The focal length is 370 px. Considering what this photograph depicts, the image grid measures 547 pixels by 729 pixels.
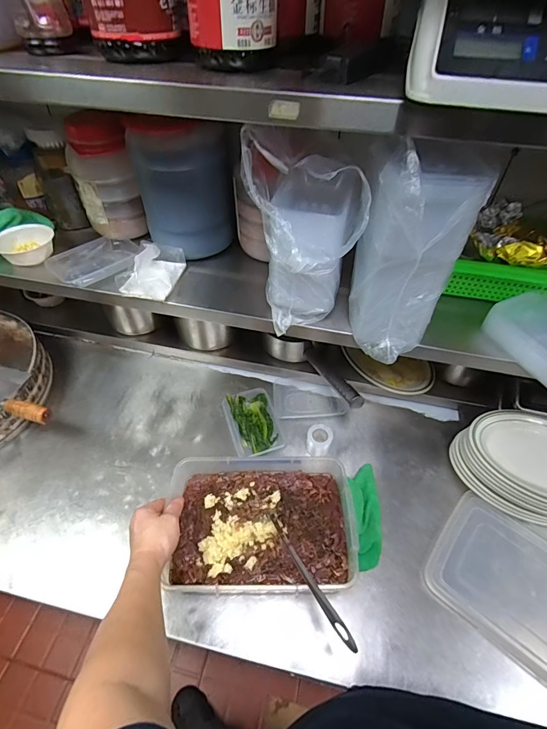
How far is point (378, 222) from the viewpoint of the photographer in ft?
1.535

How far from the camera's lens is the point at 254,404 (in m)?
0.850

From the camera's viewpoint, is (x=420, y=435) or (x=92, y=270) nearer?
(x=92, y=270)

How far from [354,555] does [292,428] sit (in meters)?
0.297

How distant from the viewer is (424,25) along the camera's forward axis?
345 millimetres

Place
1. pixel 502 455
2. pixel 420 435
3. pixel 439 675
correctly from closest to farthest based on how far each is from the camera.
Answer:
pixel 439 675 < pixel 502 455 < pixel 420 435

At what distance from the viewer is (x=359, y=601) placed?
613 millimetres

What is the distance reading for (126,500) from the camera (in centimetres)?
71.6

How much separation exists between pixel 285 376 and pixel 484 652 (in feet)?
2.020

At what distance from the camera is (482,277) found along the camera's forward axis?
636 millimetres

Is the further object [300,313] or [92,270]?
[92,270]

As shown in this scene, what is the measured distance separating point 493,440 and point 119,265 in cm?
80.1

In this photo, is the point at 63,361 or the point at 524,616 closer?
the point at 524,616

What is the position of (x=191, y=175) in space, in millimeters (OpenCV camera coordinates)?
(-143, -329, 644)

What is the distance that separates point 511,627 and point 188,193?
905 millimetres

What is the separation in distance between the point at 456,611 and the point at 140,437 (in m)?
0.667

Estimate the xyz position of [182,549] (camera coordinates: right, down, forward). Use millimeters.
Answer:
(-150, 305, 610)

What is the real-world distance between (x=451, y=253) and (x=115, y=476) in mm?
714

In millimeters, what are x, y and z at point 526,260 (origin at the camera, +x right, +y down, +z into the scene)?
(405, -167, 593)

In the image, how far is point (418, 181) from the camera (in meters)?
0.377

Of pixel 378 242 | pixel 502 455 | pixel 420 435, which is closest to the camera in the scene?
pixel 378 242

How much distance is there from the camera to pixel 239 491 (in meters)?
0.666

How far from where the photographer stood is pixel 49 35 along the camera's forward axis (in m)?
0.513
